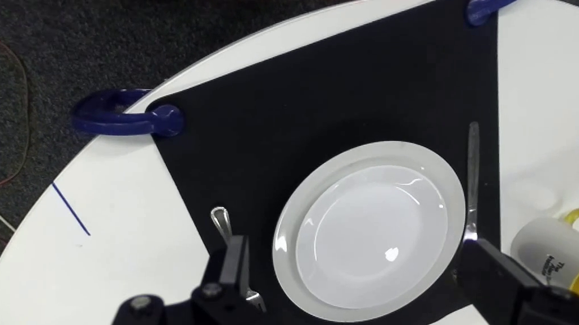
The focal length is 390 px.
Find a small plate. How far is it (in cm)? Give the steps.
Location: (372, 237)
Opposite edges: (283, 289), (455, 174)
Apparent span = √((455 − 283)² + (289 − 174)²) = 207 px
Actual span ≈ 23.7 cm
Distance from the camera = focal length × actual span / apparent span = 390 × 23.7 / 207 = 44.7 cm
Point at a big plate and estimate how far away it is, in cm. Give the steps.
Location: (289, 266)
Opposite edges: (282, 289), (455, 173)
Apparent span = √((455 − 282)² + (289 − 173)²) = 208 px
Actual span ≈ 23.8 cm
Distance from the camera = focal length × actual span / apparent span = 390 × 23.8 / 208 = 44.6 cm
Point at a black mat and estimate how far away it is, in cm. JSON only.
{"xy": [315, 102], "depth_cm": 39.3}
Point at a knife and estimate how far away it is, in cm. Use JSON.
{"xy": [474, 163], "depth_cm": 46.7}
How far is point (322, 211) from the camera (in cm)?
43.6
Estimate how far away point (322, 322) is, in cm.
52.4
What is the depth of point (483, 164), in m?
0.472
